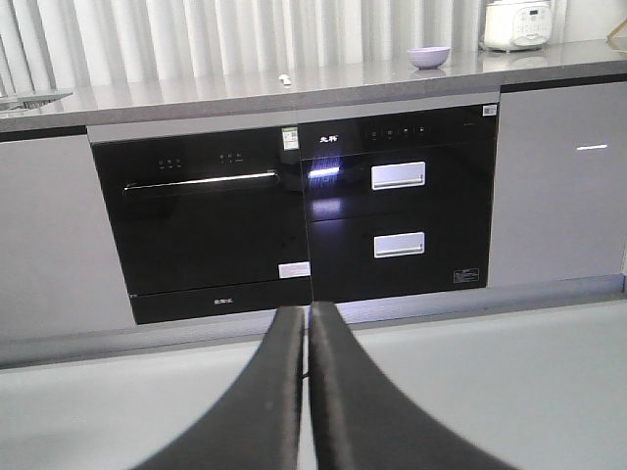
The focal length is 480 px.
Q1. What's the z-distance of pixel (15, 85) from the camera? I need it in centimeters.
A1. 192.6 cm

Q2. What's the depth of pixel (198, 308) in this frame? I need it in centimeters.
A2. 161.4 cm

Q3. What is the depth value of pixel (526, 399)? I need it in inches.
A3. 52.0 in

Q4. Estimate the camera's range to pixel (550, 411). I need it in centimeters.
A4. 127.6 cm

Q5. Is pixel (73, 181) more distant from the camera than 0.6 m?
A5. Yes

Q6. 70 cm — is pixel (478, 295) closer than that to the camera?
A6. No

